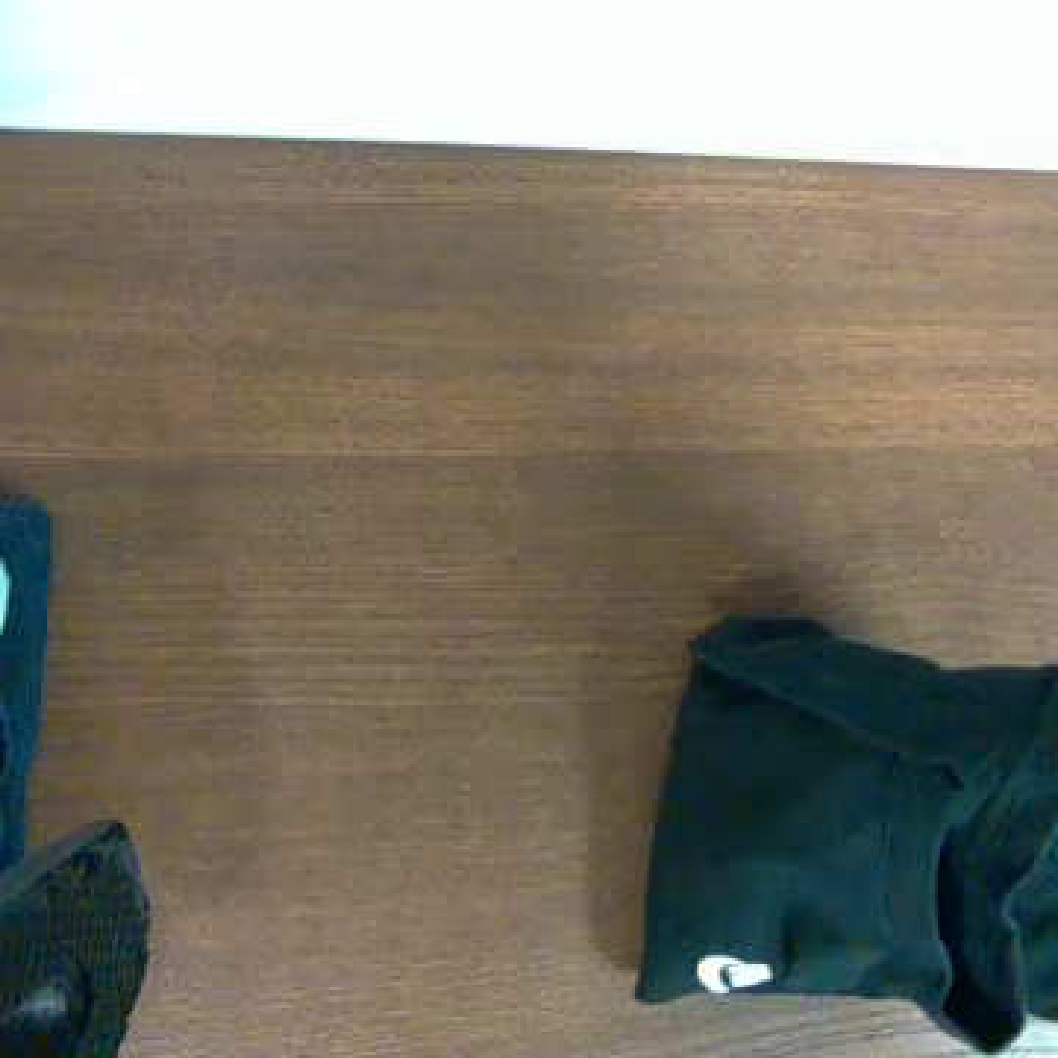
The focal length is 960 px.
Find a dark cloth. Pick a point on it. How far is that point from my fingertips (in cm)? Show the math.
Where the fingertips would meet: pixel (604, 868), depth ≈ 9.5 cm
Dark cloth: pixel (877, 794), depth ≈ 34.7 cm
Ahead = object depth - fingertip depth = 34.7 - 9.5 = 25.2 cm
Right of the fingertips ≈ 9.7 cm
Down from the fingertips ≈ 6.2 cm
Distance = √(ahead² + right² + down²) = √(25.2² + 9.7² + 6.2²) = 27.7 cm
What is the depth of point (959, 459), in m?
0.442
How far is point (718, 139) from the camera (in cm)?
44.3
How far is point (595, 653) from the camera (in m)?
0.394
